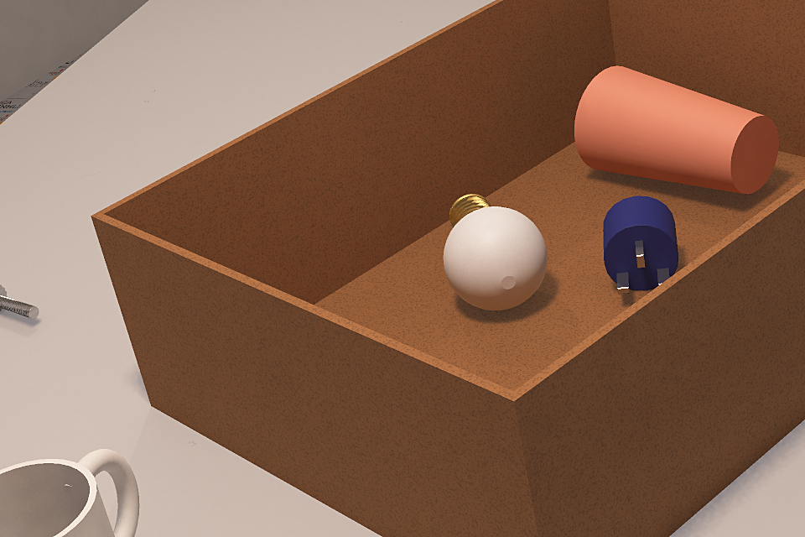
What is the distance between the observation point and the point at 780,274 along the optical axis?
70.9 cm

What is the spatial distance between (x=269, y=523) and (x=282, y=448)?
37 millimetres

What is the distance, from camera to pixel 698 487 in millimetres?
709

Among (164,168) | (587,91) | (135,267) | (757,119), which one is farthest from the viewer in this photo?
(164,168)

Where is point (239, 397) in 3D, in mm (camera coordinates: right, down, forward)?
(-80, 63, 783)

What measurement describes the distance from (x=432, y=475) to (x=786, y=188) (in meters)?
0.370

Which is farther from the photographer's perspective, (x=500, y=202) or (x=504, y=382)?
(x=500, y=202)

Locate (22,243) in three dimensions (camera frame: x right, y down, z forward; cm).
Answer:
(-25.7, -1.7, 107.5)

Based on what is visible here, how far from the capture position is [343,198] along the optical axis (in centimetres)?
92.2

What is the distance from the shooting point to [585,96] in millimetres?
969

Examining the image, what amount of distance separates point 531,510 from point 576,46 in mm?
465

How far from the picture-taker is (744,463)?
0.730 m

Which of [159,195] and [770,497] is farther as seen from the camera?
[159,195]

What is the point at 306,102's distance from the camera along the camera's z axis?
88.8 centimetres

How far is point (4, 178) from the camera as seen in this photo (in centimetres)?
117.5

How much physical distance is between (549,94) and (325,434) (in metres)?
0.367

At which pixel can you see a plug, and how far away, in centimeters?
(640, 243), 85.6 centimeters

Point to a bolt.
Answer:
[17,305]

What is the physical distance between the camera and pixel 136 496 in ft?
2.417
